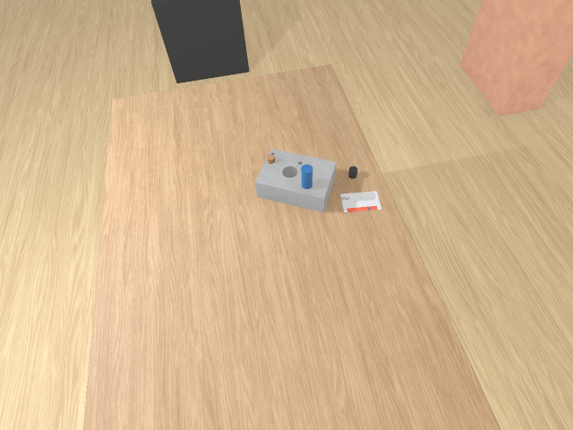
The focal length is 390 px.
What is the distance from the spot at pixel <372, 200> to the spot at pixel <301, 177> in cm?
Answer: 18.2 centimetres
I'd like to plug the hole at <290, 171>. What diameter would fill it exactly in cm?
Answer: 3.6 centimetres
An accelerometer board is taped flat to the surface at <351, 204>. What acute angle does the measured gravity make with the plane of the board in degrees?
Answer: 90°
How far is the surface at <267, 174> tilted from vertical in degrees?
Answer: 90°
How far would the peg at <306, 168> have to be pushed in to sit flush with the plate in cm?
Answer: 5.4 centimetres
